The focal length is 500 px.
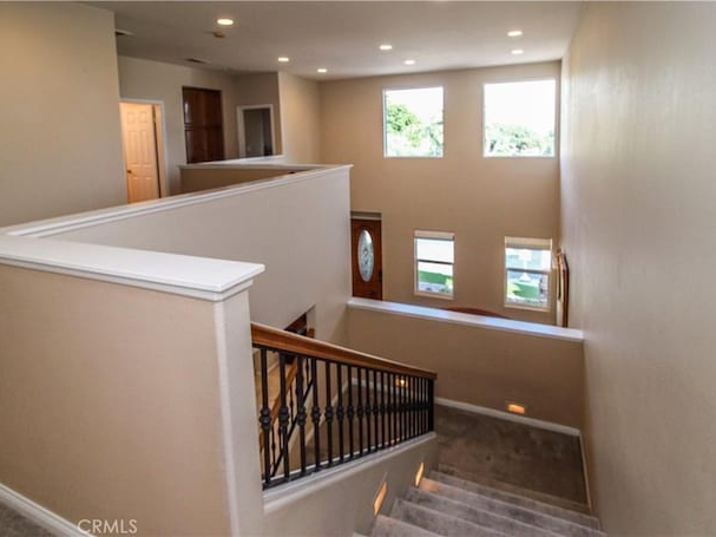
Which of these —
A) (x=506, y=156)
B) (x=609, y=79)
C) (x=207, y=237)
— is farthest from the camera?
(x=506, y=156)

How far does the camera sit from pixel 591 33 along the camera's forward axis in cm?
396

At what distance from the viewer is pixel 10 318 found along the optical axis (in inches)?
67.3

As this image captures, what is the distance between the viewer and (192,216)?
3564 mm

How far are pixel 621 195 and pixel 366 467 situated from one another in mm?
1957

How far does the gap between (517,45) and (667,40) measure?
5281 millimetres

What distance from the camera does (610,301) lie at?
2947mm

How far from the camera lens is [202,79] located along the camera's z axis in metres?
8.15

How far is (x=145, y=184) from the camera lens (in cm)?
767

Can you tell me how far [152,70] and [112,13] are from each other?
2.70m

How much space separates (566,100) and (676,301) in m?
5.90

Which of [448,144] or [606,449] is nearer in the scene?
[606,449]

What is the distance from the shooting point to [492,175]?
8562 millimetres

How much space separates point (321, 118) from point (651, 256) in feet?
28.5

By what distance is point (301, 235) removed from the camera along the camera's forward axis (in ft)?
16.8

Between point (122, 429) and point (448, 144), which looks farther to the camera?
point (448, 144)

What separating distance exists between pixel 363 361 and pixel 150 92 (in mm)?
6422

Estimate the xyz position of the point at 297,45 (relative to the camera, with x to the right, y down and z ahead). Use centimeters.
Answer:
(-75, -280, 629)

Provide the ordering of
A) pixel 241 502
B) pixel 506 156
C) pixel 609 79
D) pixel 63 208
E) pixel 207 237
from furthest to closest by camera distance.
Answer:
pixel 506 156
pixel 63 208
pixel 207 237
pixel 609 79
pixel 241 502

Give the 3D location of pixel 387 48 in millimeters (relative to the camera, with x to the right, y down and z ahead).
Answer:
(388, -2878, 6570)

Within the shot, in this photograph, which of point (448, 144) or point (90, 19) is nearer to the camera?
point (90, 19)

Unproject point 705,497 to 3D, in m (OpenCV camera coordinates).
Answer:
(0.94, 0.62, 1.34)

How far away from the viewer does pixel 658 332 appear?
5.94ft
